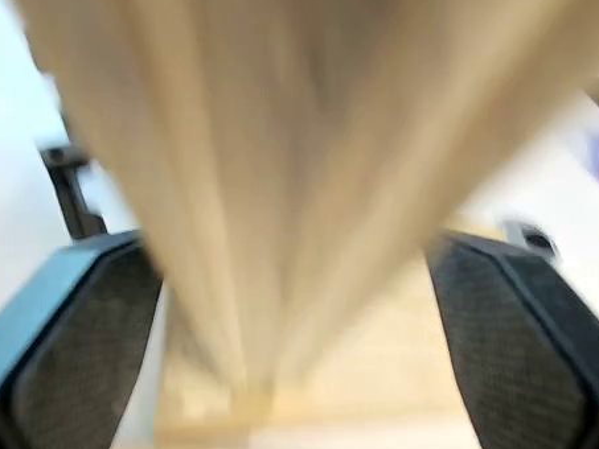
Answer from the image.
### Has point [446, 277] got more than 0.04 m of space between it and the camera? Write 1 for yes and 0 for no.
1

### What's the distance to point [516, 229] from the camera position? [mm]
Approximately 341 mm.

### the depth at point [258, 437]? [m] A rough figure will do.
Approximately 0.18 m.

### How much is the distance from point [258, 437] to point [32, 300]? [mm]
Approximately 146 mm.

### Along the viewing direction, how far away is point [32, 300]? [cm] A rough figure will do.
Approximately 6 cm.

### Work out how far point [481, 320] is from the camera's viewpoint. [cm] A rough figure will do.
Approximately 7 cm.

